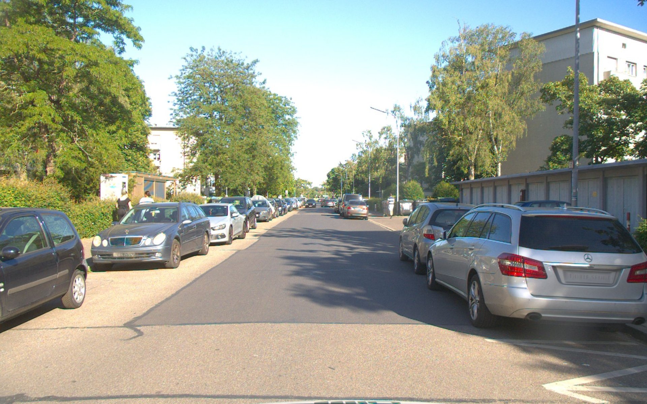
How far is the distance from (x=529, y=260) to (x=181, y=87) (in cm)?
6039

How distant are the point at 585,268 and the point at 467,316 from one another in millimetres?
1992

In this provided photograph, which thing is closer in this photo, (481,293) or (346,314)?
(481,293)

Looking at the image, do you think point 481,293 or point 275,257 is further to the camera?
point 275,257

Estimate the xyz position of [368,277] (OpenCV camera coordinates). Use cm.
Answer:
(80, 151, 1087)

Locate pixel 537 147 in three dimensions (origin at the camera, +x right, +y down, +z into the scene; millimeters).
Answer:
(20332, -4764, 53075)

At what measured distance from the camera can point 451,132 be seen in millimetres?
48333

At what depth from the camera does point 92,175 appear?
1379 inches

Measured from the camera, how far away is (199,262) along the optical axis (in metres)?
13.5

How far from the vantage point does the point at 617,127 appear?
34.3 metres

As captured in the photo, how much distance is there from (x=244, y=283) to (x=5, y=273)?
14.5 ft

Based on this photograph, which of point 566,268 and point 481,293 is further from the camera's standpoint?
point 481,293

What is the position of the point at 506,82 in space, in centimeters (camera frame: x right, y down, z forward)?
(1732, -1074, 5292)

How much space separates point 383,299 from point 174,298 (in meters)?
3.28

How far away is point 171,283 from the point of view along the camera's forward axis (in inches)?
400

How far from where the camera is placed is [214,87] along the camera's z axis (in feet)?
208

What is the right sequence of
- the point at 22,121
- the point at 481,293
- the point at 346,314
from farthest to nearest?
the point at 22,121
the point at 346,314
the point at 481,293

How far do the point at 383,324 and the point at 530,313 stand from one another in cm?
175

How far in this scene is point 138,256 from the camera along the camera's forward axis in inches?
462

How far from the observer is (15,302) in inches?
246

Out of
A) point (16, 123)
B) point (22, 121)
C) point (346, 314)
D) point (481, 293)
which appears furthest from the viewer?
point (22, 121)

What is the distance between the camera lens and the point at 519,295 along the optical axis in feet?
19.1

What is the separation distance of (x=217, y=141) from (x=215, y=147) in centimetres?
112
